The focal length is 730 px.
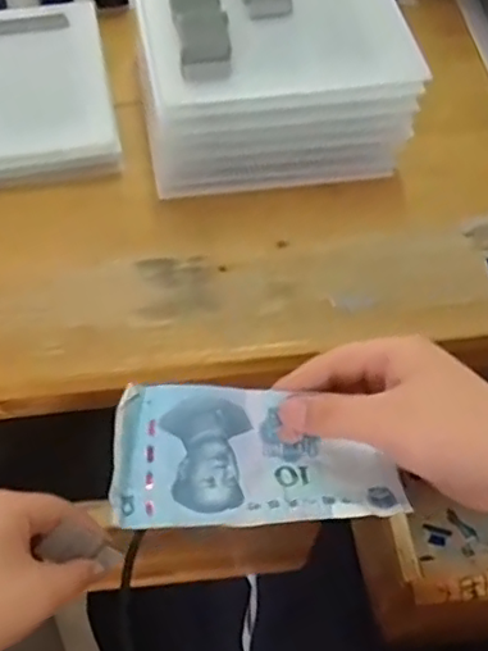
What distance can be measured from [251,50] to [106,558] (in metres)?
0.309

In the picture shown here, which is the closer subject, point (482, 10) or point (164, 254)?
point (164, 254)

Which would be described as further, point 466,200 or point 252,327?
point 466,200

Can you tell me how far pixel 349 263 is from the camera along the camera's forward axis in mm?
454

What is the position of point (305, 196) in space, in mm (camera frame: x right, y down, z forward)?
(40, -84, 490)

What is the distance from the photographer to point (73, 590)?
1.199ft

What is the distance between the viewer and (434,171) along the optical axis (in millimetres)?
506

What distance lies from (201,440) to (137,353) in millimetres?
91

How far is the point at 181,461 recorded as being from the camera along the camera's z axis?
332mm

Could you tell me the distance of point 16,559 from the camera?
0.345 metres

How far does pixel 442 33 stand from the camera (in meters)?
0.590

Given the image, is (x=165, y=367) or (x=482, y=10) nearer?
(x=165, y=367)

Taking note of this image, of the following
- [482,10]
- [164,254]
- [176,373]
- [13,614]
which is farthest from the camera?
[482,10]

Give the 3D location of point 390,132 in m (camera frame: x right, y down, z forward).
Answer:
(0.091, -0.120, 0.471)

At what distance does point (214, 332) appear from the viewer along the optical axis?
0.419m

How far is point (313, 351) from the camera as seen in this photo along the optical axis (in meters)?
0.413

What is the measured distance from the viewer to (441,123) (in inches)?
20.82

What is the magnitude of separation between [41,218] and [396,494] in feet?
0.895

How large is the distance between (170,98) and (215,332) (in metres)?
0.139

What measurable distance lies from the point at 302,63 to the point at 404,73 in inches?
2.35

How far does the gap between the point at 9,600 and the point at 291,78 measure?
12.87 inches

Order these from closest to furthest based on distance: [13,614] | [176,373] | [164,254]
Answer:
[13,614]
[176,373]
[164,254]

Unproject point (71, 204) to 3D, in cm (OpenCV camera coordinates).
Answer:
(-11.0, -7.6, 46.6)
